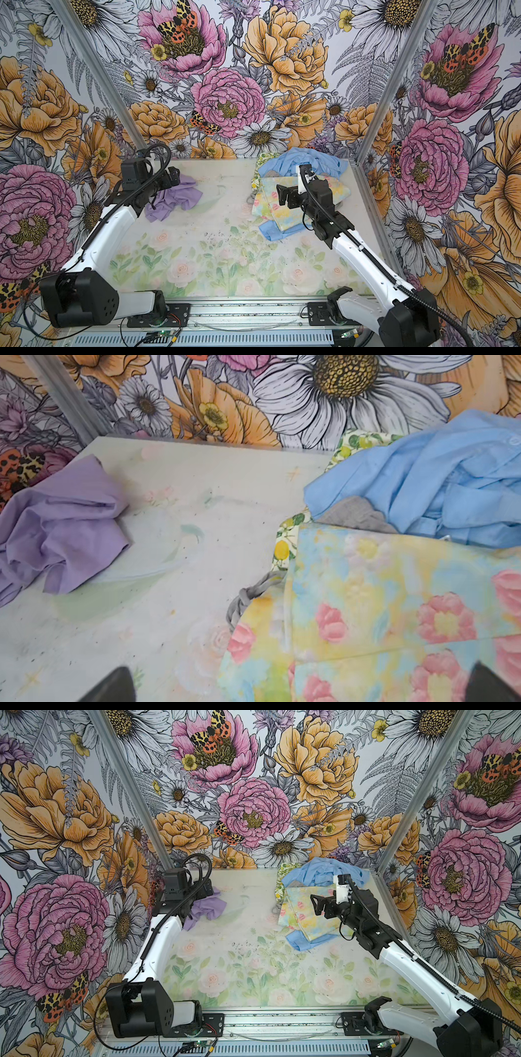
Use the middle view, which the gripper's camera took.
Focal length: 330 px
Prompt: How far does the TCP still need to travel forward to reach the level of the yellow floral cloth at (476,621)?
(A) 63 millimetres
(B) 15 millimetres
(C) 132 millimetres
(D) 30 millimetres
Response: C

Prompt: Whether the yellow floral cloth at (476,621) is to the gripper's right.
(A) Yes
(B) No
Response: A

